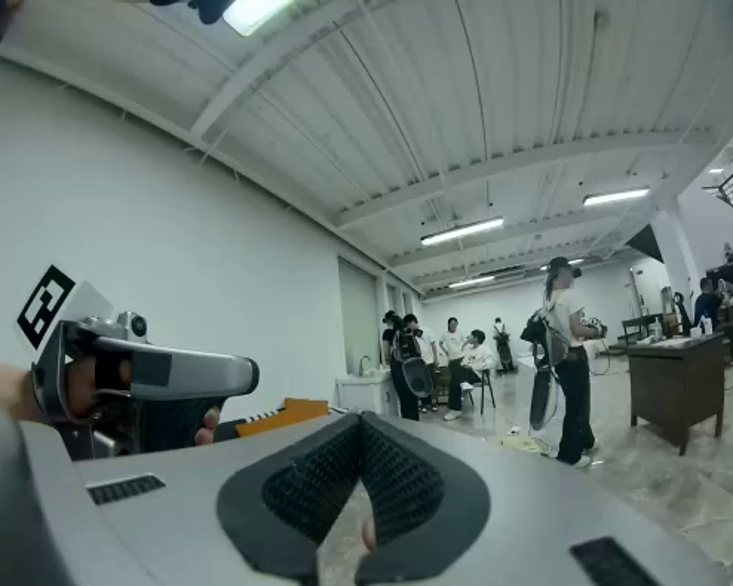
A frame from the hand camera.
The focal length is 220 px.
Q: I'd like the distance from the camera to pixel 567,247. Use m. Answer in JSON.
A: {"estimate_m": 4.35}
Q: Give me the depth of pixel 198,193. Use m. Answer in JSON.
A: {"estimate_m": 1.46}
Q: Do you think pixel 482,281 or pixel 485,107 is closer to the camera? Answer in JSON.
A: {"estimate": "pixel 485,107"}
